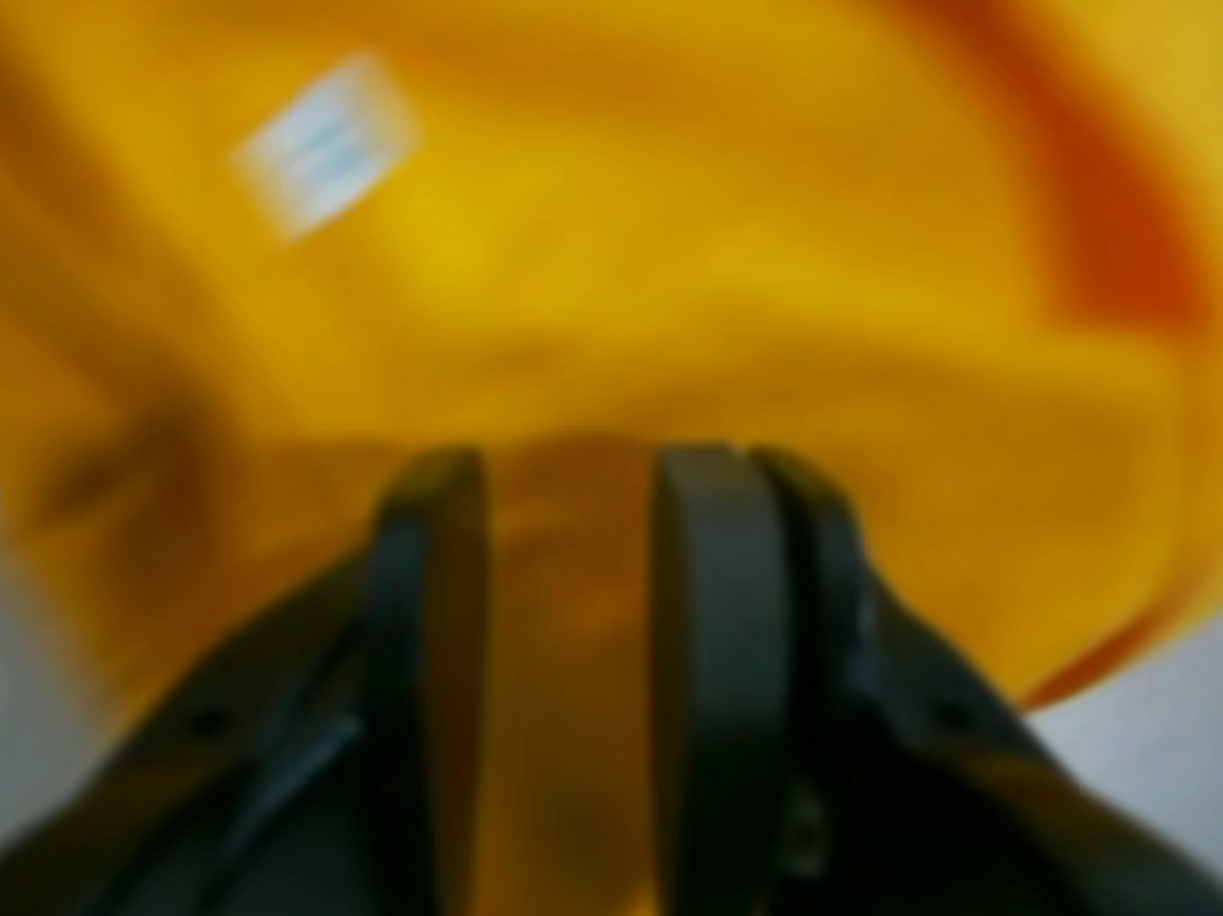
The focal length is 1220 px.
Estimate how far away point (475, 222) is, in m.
0.140
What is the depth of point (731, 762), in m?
0.089
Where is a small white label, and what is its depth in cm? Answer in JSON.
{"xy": [321, 142], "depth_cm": 13.6}
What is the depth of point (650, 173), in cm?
14.2
